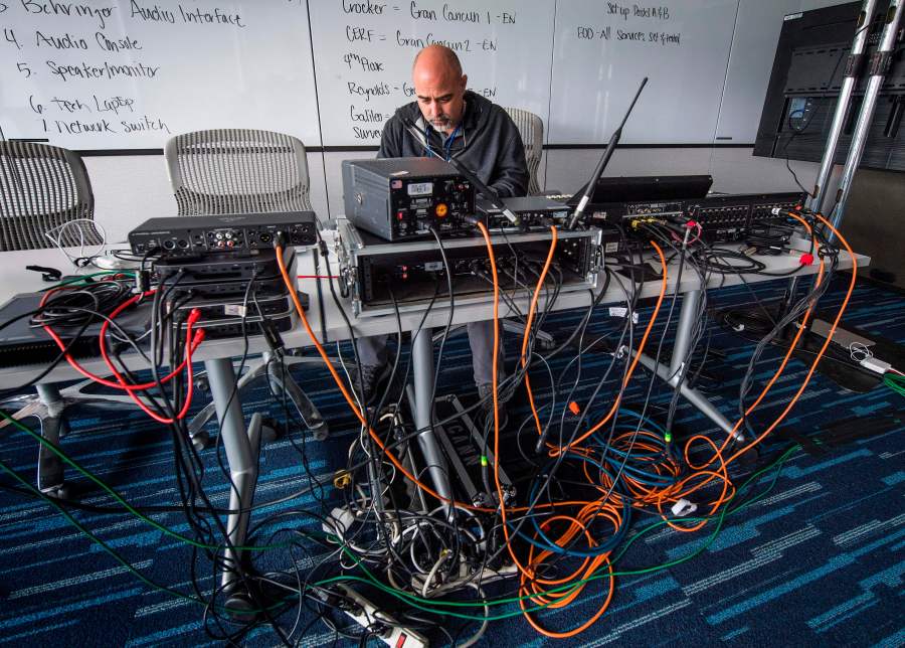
- I'm trying to figure out if the metal table leg at [236, 459] or the office chair at [245, 189] is closer to the camera. Which?
- the metal table leg
- Relative to the camera, is the dark hooded jacket farther off than the spot at pixel [553, 291]? (yes/no)
- yes
- How far are the office chair at [245, 189] and the dark hooded jacket at [468, 143] from each other? Give it in feet.
- 2.8ft
